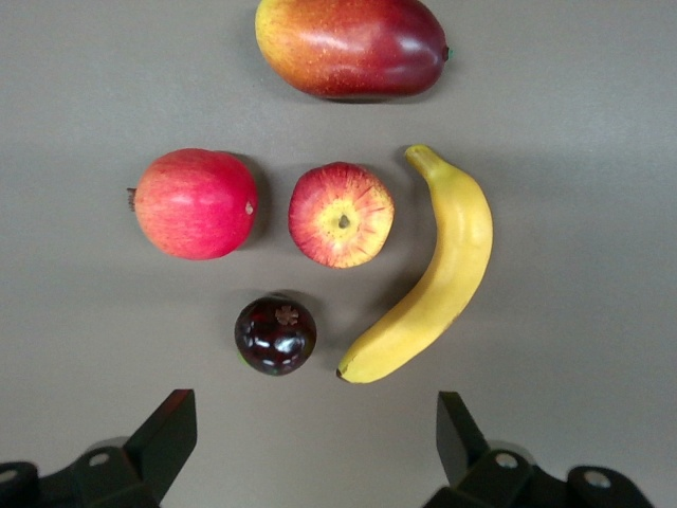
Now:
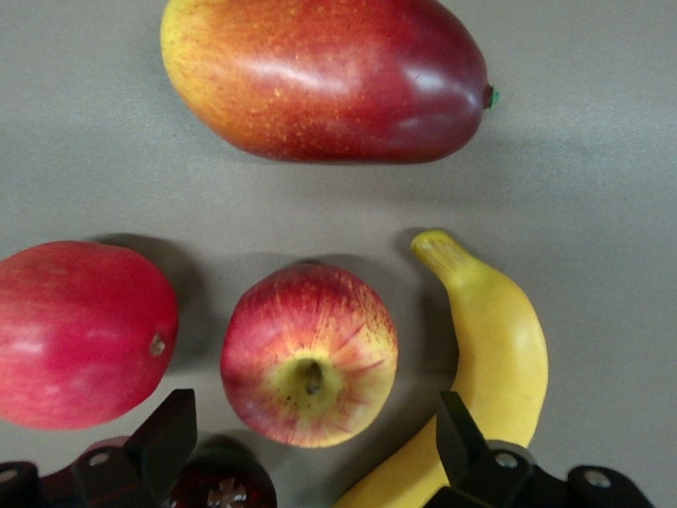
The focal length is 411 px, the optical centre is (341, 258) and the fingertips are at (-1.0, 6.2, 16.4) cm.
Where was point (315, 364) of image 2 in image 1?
[344, 215]
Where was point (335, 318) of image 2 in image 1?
[356, 180]
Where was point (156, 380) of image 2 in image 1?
[245, 233]
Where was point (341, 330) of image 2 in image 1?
[359, 187]
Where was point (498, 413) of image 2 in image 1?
[459, 258]
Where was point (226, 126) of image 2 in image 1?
[294, 72]
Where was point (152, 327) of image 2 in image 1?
[246, 196]
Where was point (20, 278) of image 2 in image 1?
[177, 160]
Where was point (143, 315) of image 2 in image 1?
[241, 188]
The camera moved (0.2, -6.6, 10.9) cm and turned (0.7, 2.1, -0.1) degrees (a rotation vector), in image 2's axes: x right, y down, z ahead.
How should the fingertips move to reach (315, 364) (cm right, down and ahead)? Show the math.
In image 1: (344, 215)
Lens distortion: small
Without the rotation = (344, 215) rotated by (-0.7, -2.1, 0.1) degrees = (329, 220)
Parallax in y = 220 − 364 = -144 px
Pixels from centre = 220 − 258 = -38 px
Depth = (focal length × move down − pixels from centre × move ahead) / parallax = (411 × (-6.6) − (-38) × 10.9) / (-144) = (-2712.6 − (-414.2)) / (-144) = -2298.4 / (-144) = 16.0 cm
Right of the camera = (x − centre x) × depth / focal length = (315 − 341) × 16.0 / 411 = -1.0 cm
Down from the camera = (y − centre y) × depth / focal length = (364 − 258) × 16.0 / 411 = 4.1 cm
From the fingertips = (right, down, depth) − fingertips = (-1.0, 4.1, 16.0) − (-1.0, 6.2, 16.4) = (0.0, -2.1, -0.4) cm
Would closing now pinch that exact spot? no
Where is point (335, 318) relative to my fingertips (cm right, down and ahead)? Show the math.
In image 1: (356, 180)
Lens distortion: small
Without the rotation = (356, 180) rotated by (-0.7, -2.1, 0.1) degrees = (341, 185)
Parallax in y = 185 − 318 = -133 px
Pixels from centre = 185 − 258 = -73 px
Depth = (focal length × move down − pixels from centre × move ahead) / parallax = (411 × (-6.6) − (-73) × 10.9) / (-133) = (-2712.6 − (-795.7)) / (-133) = -1916.9 / (-133) = 14.4 cm
Right of the camera = (x − centre x) × depth / focal length = (335 − 341) × 14.4 / 411 = -0.2 cm
Down from the camera = (y − centre y) × depth / focal length = (318 − 258) × 14.4 / 411 = 2.1 cm
From the fingertips = (right, down, depth) − fingertips = (-0.2, 2.1, 14.4) − (-1.0, 6.2, 16.4) = (0.8, -4.1, -2.0) cm
Would closing now pinch that exact spot? no
